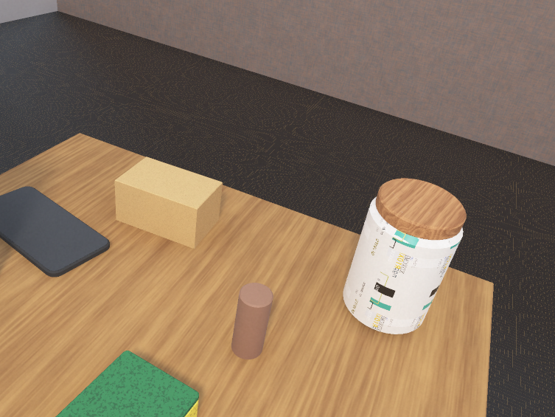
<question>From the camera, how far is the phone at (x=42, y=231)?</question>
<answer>0.541 m</answer>
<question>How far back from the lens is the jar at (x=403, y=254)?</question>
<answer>0.445 m</answer>
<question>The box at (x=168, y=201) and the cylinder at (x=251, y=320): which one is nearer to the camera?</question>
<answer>the cylinder</answer>
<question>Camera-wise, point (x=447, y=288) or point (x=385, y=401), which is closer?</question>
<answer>point (x=385, y=401)</answer>
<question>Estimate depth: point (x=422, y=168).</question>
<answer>2.801 m</answer>
